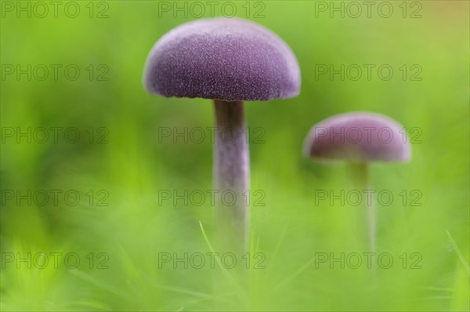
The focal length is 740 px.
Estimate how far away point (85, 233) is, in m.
0.146
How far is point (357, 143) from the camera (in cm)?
15.2
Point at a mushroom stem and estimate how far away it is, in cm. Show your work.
Position in the image: (231, 176)
Endpoints: (229, 103), (237, 256)
Size in pixels = √((237 - 229)² + (256 - 103)²) = 153 px
True size ≈ 3.1 cm
Depth = focal length × true size / size in pixels = 740 × 3.1 / 153 = 15.0 cm
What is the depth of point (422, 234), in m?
0.122
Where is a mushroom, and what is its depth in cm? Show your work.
Position in the image: (229, 84)
Endpoints: (215, 18), (245, 248)
Size in pixels = √((245 - 215)² + (248 - 18)²) = 232 px
True size ≈ 4.2 cm
Depth = focal length × true size / size in pixels = 740 × 4.2 / 232 = 13.4 cm
